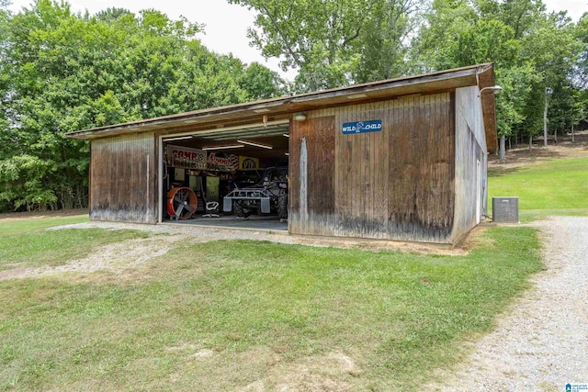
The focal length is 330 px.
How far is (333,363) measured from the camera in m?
2.24

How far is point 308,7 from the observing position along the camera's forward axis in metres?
23.8

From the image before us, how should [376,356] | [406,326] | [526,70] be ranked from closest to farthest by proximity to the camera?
[376,356] → [406,326] → [526,70]

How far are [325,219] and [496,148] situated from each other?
12.0 m

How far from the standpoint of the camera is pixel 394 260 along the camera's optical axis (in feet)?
16.0

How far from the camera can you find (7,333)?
2.80 metres

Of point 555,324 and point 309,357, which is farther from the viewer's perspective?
point 555,324

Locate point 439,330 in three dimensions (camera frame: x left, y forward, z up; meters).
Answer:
(-1.18, 2.68, -1.09)

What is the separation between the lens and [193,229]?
28.2 ft

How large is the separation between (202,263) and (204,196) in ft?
27.0

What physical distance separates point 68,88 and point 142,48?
450 cm

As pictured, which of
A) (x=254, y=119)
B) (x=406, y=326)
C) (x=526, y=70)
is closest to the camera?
(x=406, y=326)

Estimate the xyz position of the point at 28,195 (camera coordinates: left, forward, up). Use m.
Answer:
(14.24, 17.83, 0.05)

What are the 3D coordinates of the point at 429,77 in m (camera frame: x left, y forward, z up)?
(-2.11, 5.16, 1.84)

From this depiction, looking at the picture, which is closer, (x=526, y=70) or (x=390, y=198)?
(x=390, y=198)

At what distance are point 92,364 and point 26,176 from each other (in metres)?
20.7

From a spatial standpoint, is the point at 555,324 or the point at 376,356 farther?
the point at 555,324

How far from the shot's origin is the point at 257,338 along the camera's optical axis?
2.62 m

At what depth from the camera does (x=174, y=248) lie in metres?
6.21

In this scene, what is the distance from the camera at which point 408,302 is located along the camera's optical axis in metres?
3.29

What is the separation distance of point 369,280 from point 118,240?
5606 mm

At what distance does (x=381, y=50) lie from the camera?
2370 cm

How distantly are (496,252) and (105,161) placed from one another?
1101cm
